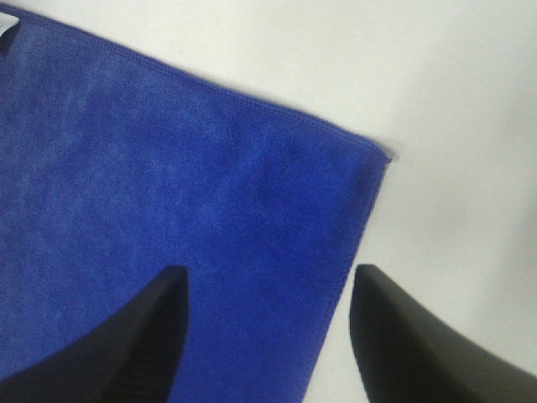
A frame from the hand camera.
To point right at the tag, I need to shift 16.3 centimeters to the left and 7.5 centimeters up.
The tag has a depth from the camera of 27.2 centimeters.
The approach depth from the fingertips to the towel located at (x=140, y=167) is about 14.5 centimeters.
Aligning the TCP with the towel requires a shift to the left.
